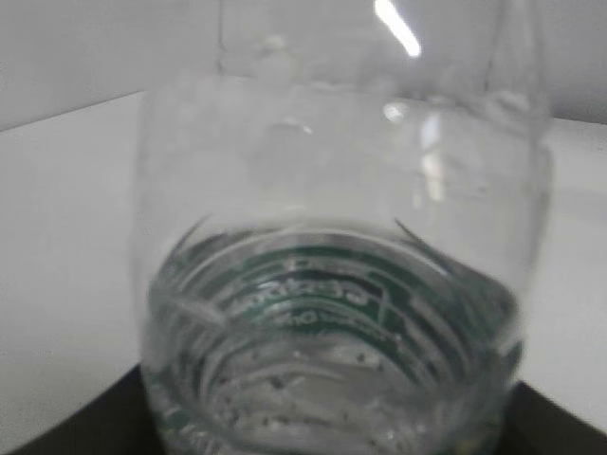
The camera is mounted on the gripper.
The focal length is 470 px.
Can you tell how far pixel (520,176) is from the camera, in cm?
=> 40.3 centimetres or so.
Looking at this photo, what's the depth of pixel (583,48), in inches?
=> 21.2 inches from the camera.
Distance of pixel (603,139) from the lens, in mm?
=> Maybe 502 millimetres.
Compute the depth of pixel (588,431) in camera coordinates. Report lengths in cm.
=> 7.1 centimetres or so.
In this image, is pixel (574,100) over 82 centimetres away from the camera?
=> Nope.
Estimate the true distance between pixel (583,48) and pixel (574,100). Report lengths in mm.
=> Estimated: 60 millimetres.
